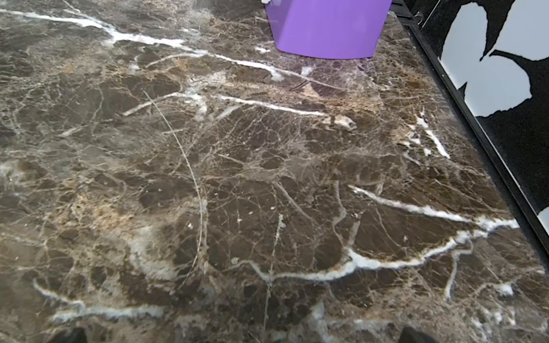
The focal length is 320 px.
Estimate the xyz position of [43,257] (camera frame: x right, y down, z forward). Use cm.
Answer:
(-11.3, 3.9, 14.6)

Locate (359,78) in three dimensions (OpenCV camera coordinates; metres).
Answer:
(0.072, -0.076, 0.288)

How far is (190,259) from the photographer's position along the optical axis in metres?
0.165

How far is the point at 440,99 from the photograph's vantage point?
0.972 feet

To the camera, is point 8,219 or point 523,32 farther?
point 523,32

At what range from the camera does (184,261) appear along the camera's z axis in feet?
0.538

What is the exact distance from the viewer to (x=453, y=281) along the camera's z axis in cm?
20.0

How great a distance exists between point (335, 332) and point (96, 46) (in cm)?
24.3

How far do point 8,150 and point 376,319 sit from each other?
22.1 cm

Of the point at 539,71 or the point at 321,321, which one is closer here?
the point at 321,321

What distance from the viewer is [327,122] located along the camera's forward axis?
0.248 meters

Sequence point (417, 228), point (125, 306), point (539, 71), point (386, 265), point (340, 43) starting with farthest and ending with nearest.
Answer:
point (539, 71) > point (340, 43) > point (417, 228) > point (386, 265) > point (125, 306)

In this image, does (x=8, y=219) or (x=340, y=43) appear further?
(x=340, y=43)

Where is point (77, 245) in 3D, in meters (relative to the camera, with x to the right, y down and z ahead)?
(-0.100, 0.035, 0.153)

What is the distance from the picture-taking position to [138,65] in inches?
9.12

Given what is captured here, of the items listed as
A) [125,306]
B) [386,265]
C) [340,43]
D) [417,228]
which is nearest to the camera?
[125,306]

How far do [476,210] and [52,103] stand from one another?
11.40 inches

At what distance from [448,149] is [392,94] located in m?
0.060

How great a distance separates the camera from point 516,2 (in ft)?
1.097

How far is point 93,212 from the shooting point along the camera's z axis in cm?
16.4

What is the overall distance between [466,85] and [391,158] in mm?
203

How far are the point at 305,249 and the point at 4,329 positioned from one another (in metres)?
0.147

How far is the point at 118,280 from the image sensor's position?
0.150 metres
